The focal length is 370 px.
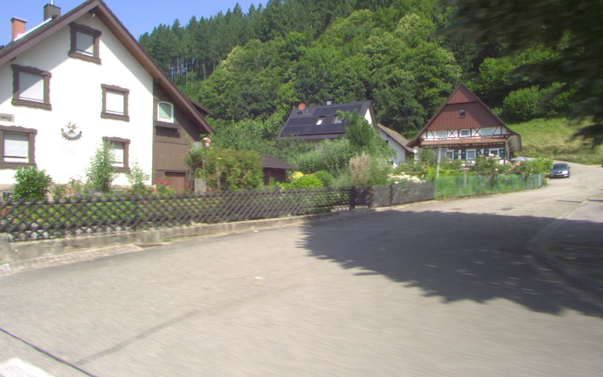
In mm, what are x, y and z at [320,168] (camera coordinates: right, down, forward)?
(1138, -1167, 22430)

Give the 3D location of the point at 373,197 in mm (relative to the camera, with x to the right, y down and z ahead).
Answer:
(2696, 322, 14061)

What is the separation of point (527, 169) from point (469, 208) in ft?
50.0

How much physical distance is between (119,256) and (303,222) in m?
5.78

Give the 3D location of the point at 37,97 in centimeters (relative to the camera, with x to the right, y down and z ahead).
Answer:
(-1137, -376, 1521)

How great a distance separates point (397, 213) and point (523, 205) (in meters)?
5.92

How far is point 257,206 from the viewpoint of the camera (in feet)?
34.5

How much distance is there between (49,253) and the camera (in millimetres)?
7214

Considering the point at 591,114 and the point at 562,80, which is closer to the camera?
the point at 591,114

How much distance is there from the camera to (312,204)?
473 inches

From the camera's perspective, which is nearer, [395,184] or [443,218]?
[443,218]

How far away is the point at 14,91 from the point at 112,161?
4893 mm

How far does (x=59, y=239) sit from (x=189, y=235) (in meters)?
2.83

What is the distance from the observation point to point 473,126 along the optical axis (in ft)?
142

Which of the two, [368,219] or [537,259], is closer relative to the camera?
[537,259]

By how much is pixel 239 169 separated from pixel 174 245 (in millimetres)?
5666

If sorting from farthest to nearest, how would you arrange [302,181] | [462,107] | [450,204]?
[462,107] > [302,181] > [450,204]

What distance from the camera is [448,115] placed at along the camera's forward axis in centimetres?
4454

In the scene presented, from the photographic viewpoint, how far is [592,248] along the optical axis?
6884 mm

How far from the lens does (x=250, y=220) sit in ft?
36.1

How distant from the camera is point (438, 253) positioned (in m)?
7.07

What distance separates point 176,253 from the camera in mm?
7310

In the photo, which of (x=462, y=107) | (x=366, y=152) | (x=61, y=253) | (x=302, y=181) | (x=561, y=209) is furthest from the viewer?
(x=462, y=107)
